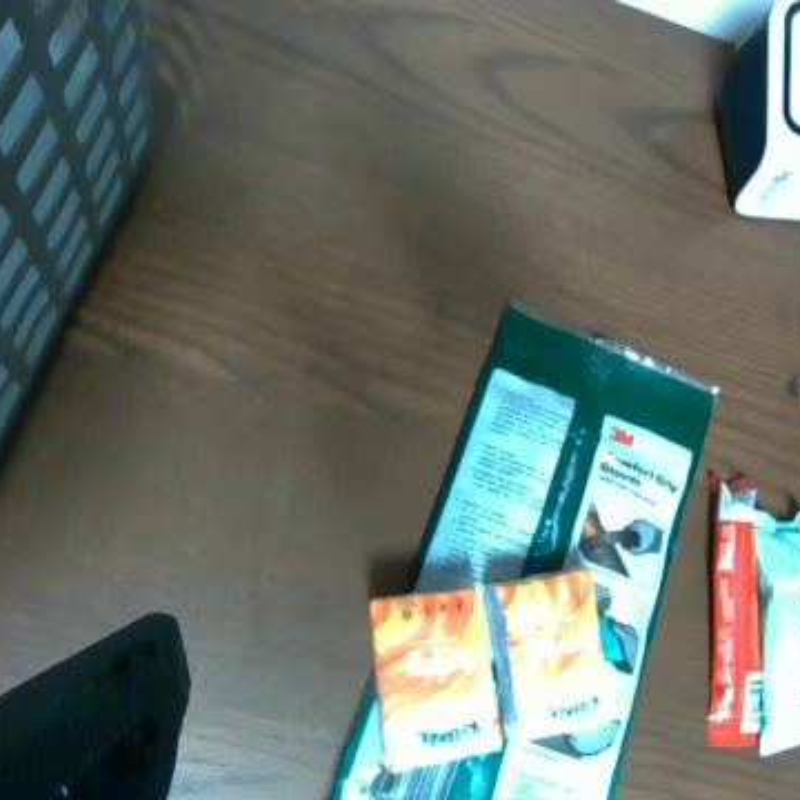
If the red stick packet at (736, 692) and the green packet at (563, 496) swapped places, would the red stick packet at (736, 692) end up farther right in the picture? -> no
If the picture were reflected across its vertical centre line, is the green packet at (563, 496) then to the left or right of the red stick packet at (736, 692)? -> right
